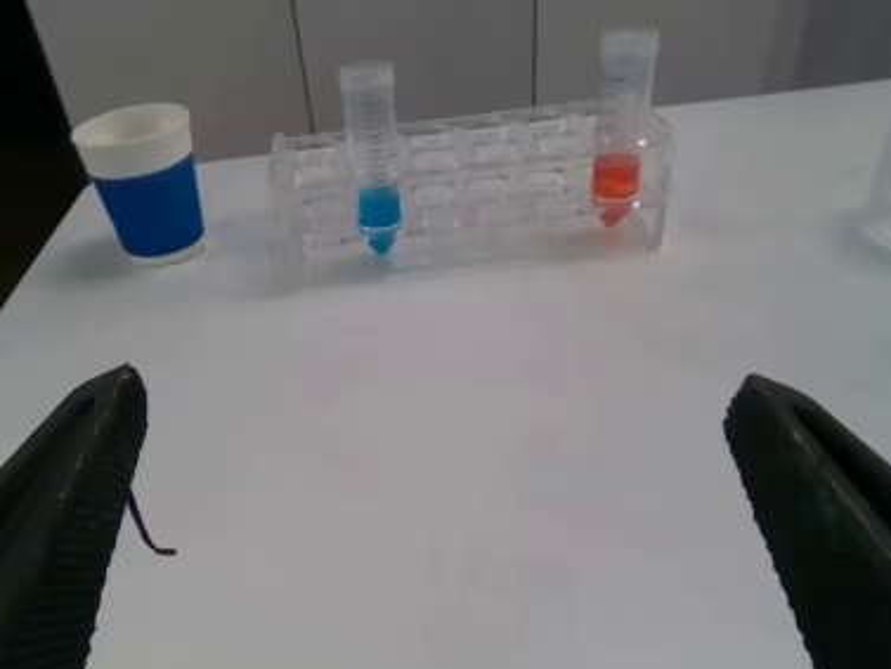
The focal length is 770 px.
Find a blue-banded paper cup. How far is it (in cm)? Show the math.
Pixel: (138, 187)
Endpoints: (127, 106), (148, 263)
Size in pixels = √((148 − 127)² + (263 − 106)²) = 158 px
Physical size ≈ 10.8 cm
Depth = focal length × physical size ÷ size in pixels = 770 × 10.8 ÷ 158 = 52.6 cm
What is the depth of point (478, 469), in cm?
34.9
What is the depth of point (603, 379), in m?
0.39
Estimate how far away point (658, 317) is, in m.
0.42
